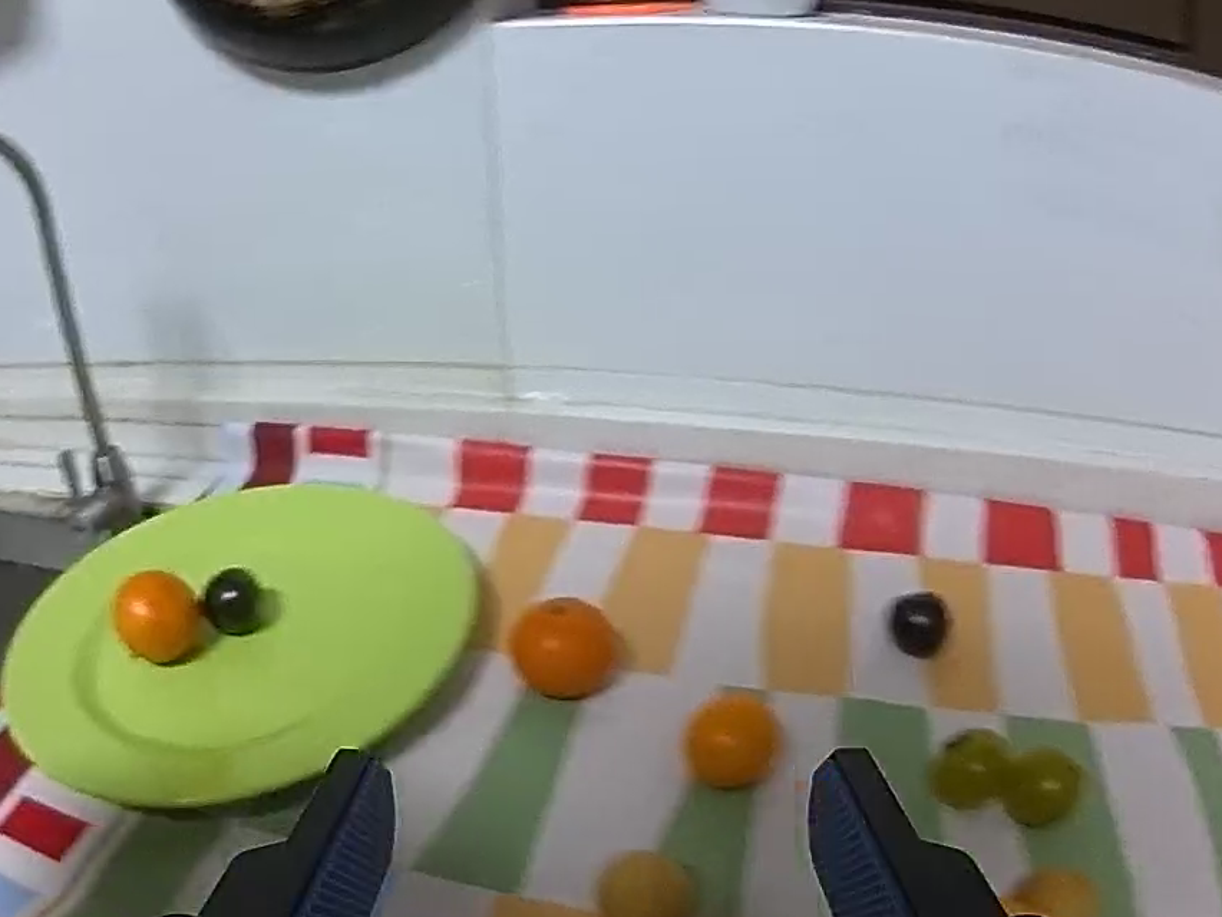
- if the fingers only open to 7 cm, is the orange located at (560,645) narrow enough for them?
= Yes.
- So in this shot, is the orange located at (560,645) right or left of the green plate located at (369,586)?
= right
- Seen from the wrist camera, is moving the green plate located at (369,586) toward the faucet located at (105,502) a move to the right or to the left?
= left
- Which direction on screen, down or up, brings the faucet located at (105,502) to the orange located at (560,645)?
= down
